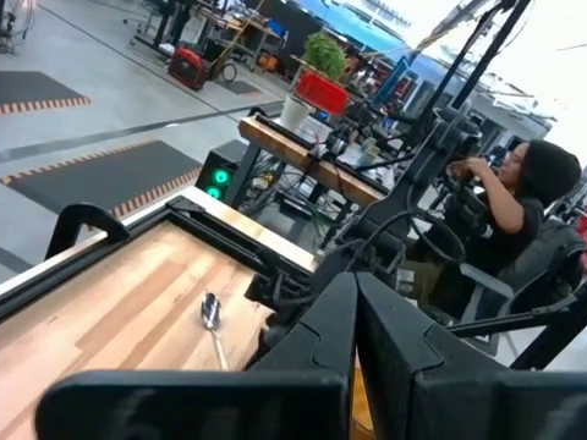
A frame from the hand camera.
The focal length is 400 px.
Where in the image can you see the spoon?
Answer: (212, 320)
